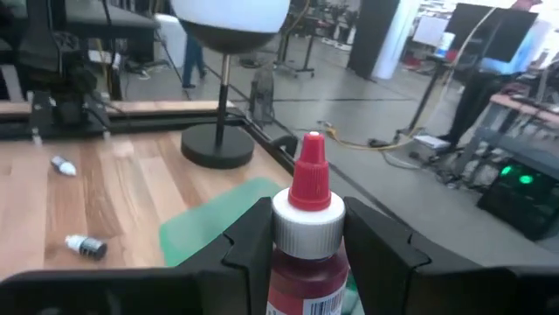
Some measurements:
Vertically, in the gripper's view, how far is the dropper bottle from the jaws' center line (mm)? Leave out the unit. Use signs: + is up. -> -10
